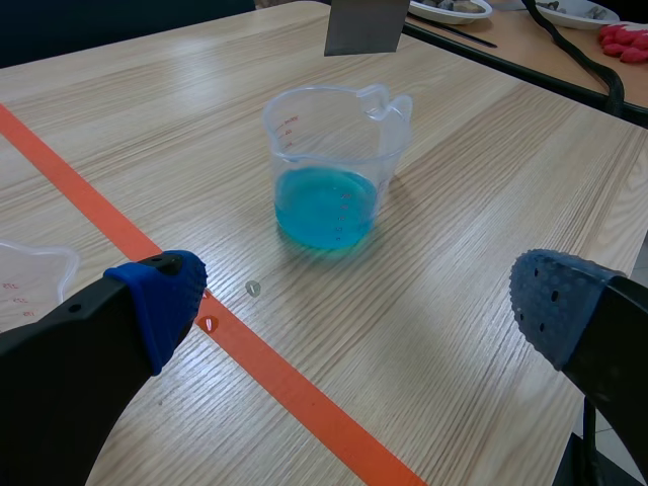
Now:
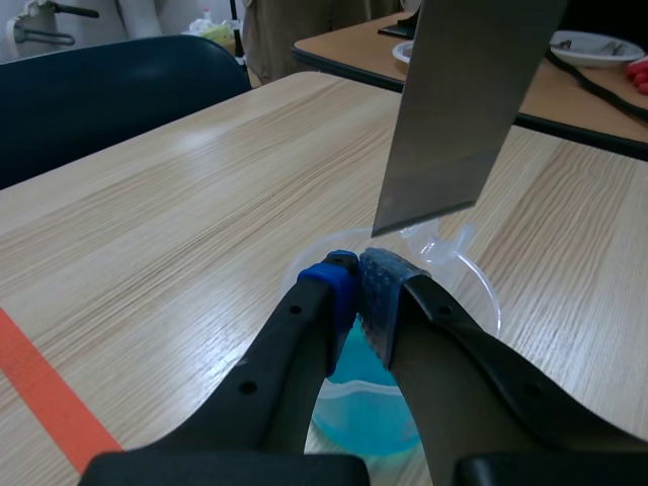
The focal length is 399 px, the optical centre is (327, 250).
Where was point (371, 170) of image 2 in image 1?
[353, 83]
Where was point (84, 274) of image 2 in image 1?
[108, 127]
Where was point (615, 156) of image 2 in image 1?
[562, 98]
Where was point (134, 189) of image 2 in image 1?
[148, 74]
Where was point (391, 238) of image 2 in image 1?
[349, 97]
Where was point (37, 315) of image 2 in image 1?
[72, 149]
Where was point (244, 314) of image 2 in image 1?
[235, 165]
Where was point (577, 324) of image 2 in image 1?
[489, 199]
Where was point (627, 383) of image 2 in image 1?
[512, 234]
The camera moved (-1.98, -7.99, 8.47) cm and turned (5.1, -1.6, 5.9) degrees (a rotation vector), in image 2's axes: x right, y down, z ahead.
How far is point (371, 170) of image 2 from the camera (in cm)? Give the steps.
Match in image 1: (353, 83)
Lens distortion: small
Without the rotation = (353, 83) rotated by (-5.1, 1.6, -5.9) degrees = (348, 121)
Shift in y = 121 − 170 = -49 px
Pixels from centre = 121 − 250 = -129 px
Depth = (focal length × move down − pixels from centre × move ahead) ÷ shift = (399 × (-7.99) − (-129) × 8.47) ÷ (-49) = (-3188.01 − (-1092.63)) ÷ (-49) = -2095.38 ÷ (-49) = 42.8 cm
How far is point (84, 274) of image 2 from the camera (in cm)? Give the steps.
Match in image 1: (108, 127)
Lens distortion: small
Without the rotation = (108, 127) rotated by (-5.1, 1.6, -5.9) degrees = (117, 188)
Shift in y = 188 − 274 = -86 px
Pixels from centre = 188 − 250 = -62 px
Depth = (focal length × move down − pixels from centre × move ahead) ÷ shift = (399 × (-7.99) − (-62) × 8.47) ÷ (-86) = (-3188.01 − (-525.14)) ÷ (-86) = -2662.87 ÷ (-86) = 31.0 cm
